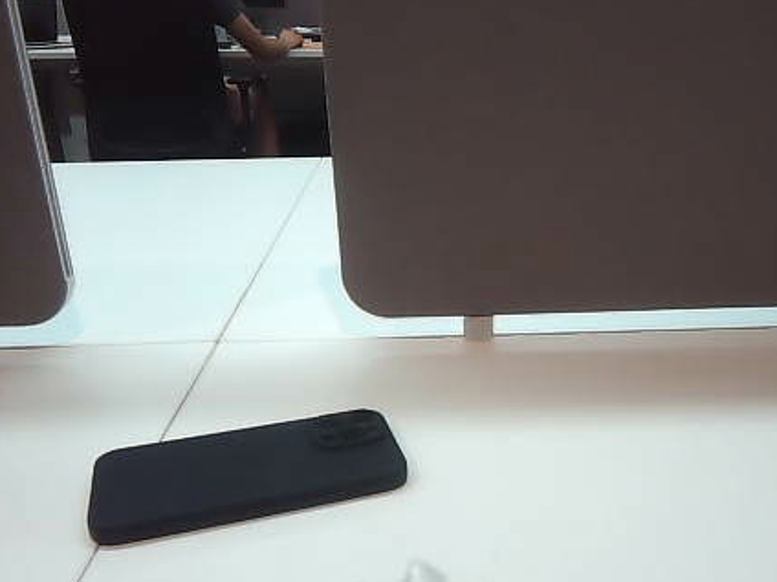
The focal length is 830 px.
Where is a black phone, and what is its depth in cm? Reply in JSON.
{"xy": [176, 485], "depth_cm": 43.4}
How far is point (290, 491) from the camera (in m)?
0.43
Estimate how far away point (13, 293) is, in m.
0.59
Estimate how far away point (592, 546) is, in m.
0.40
